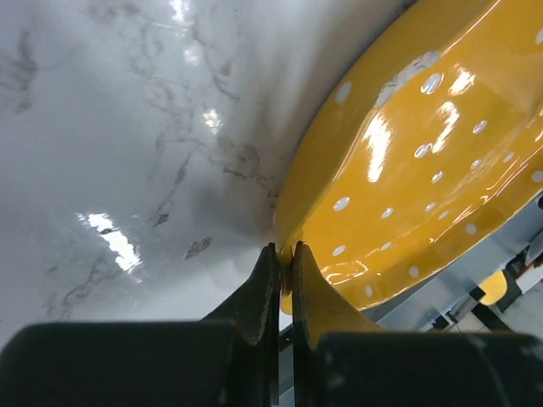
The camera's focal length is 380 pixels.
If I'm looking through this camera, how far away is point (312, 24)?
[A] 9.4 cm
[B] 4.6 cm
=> A
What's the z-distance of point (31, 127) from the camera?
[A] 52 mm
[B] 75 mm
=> B
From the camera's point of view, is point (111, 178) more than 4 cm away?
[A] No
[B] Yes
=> B
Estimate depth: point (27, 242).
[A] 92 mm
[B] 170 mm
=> A
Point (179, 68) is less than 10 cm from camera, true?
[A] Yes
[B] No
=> A
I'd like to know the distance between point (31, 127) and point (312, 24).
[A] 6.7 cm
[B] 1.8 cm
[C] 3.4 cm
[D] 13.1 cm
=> A
